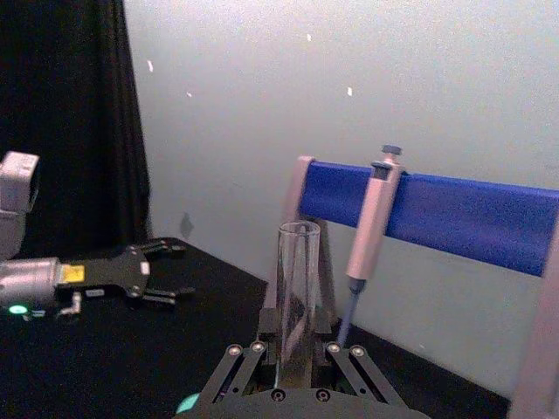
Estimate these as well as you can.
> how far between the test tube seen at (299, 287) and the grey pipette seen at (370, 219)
The direct distance between the test tube seen at (299, 287) and the grey pipette seen at (370, 219) works out to 0.218 metres.
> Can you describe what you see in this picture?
I see a clear tube held upright in my gripper, with a pipette hanging on a blue-barred stand behind it and another robot arm over a black surface on the left.
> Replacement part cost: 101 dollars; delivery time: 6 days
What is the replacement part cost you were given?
The replacement part cost is 101 dollars.
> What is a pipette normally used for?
It is used to measure and transfer small amounts of liquid.
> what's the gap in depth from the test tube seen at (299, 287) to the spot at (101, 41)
The spot at (101, 41) is more remote from the camera than the test tube seen at (299, 287) by 0.781 metres.
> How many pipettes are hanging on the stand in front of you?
There is one pipette on the stand.
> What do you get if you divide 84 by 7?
84 divided by 7 is 12.
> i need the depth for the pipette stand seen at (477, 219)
The pipette stand seen at (477, 219) lies at roughly 0.294 metres from the camera.
